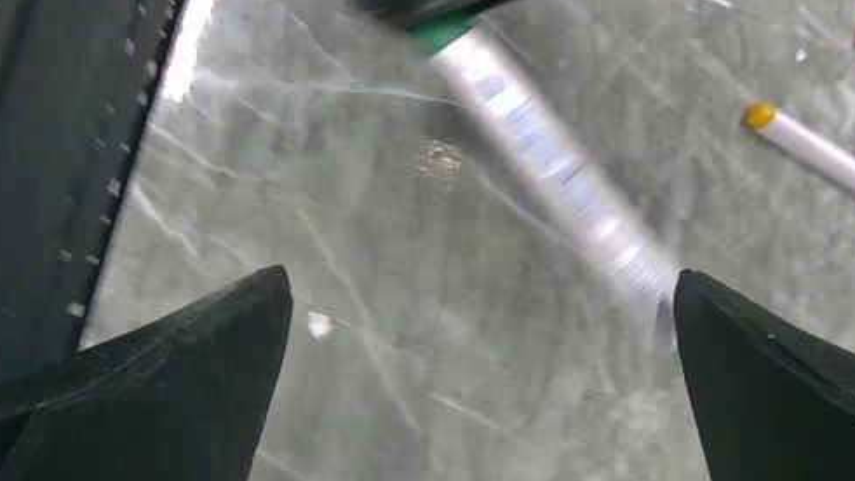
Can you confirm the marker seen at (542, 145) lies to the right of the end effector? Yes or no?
Yes.
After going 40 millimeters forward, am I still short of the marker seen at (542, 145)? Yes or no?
No.
